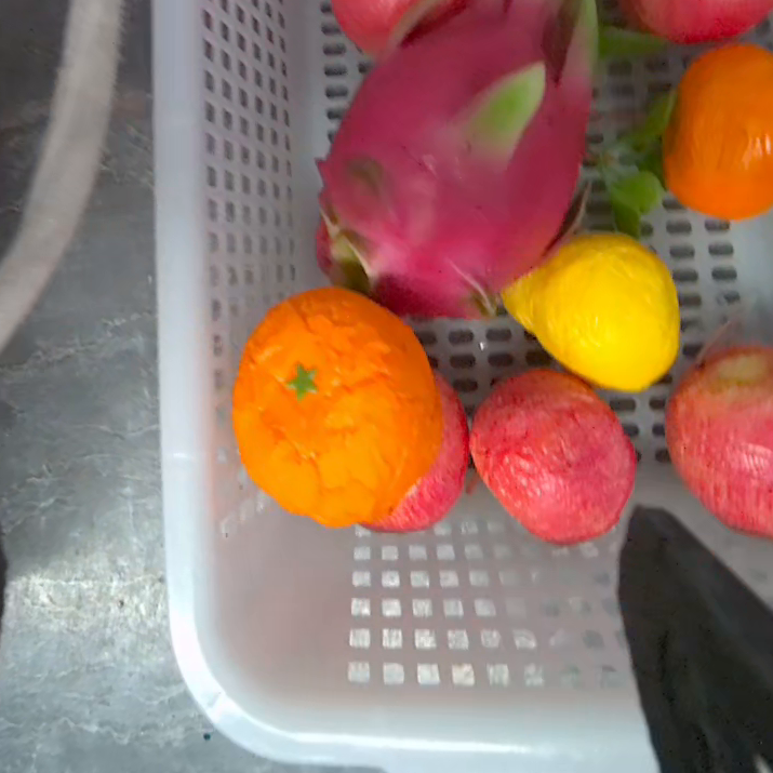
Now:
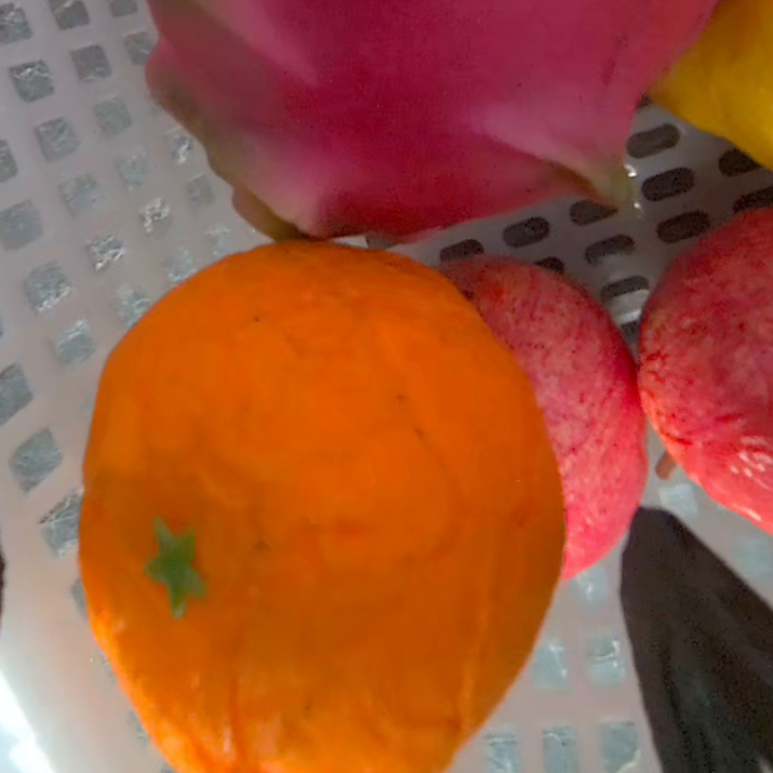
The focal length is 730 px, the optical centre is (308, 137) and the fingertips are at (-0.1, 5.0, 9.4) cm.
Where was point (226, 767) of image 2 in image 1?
[308, 459]
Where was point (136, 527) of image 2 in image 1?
[283, 369]
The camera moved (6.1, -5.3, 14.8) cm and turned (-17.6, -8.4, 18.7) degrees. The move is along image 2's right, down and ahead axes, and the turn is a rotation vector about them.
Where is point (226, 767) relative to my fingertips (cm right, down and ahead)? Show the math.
In image 1: (308, 459)
Lens distortion: small
Without the rotation = (308, 459) rotated by (17.6, 8.4, -18.7) degrees = (473, 191)
Shift in y = 191 - 767 = -576 px
Pixels from centre = 191 - 137 = 54 px
Depth = (focal length · move down - pixels from centre · move ahead) / shift = (730 · (-5.3) - 54 · 14.8) / (-576) = (-3869 - 799.2) / (-576) = -4668.2 / (-576) = 8.1 cm
Right of the camera ≈ -0.9 cm
Down from the camera ≈ 6.6 cm
From the fingertips = (right, down, depth) - fingertips = (-0.9, 6.6, 8.1) - (-0.1, 5.0, 9.4) = (-0.8, 1.6, -1.3) cm
Between the fingers? yes
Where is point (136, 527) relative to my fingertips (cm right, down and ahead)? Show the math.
In image 1: (283, 369)
Lens distortion: small
Without the rotation = (283, 369) rotated by (17.6, 8.4, -18.7) degrees = (426, 121)
Shift in y = 121 - 527 = -406 px
Pixels from centre = 121 - 137 = -16 px
Depth = (focal length · move down - pixels from centre · move ahead) / shift = (730 · (-5.3) - (-16) · 14.8) / (-406) = (-3869 - (-236.8)) / (-406) = -3632.2 / (-406) = 8.9 cm
Right of the camera ≈ -2.1 cm
Down from the camera ≈ 4.5 cm
From the fingertips = (right, down, depth) - fingertips = (-2.1, 4.5, 8.9) - (-0.1, 5.0, 9.4) = (-2.0, -0.5, -0.5) cm
Between the fingers? maybe
